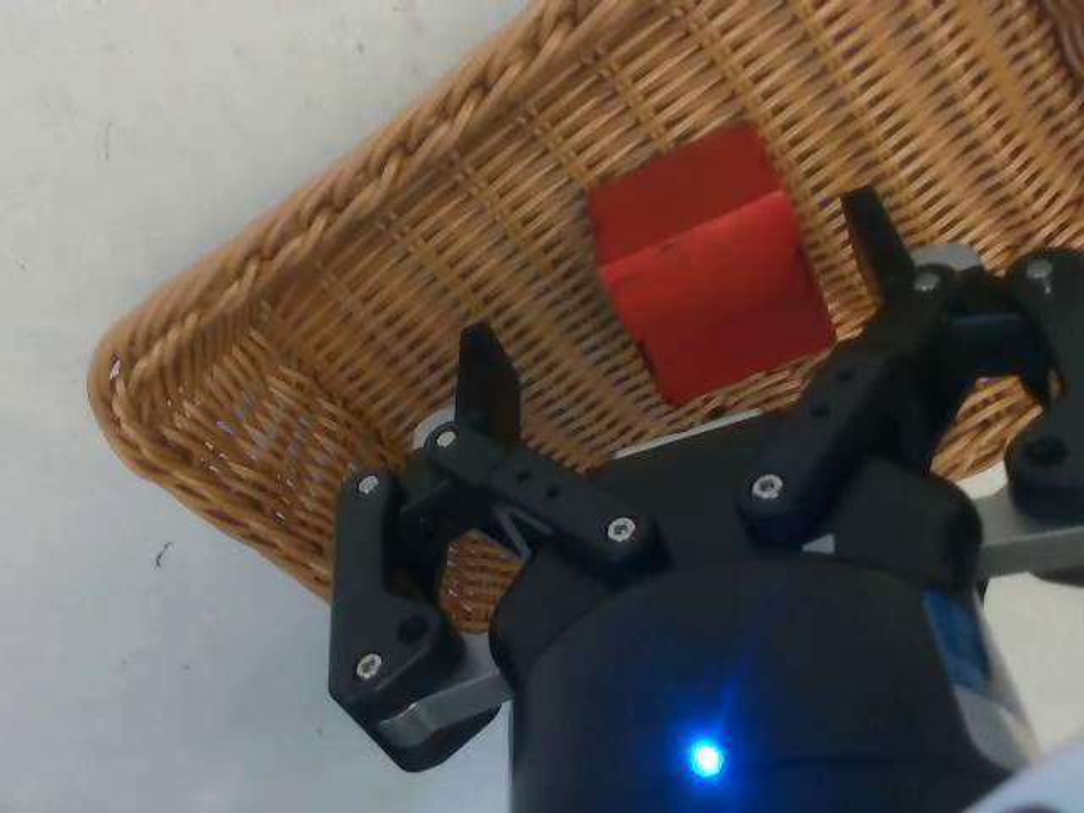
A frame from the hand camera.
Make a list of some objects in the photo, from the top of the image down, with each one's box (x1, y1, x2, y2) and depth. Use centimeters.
1. brown wicker basket: [90, 0, 1084, 595]; 33.4 cm
2. red cube: [589, 124, 835, 405]; 25.3 cm

